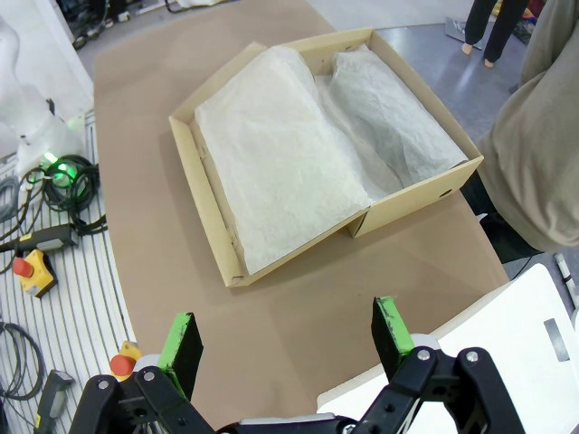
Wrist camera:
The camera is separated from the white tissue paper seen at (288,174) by 45 centimeters.
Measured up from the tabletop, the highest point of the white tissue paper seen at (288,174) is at 12 centimeters.
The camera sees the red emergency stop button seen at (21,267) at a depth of 52 centimeters.
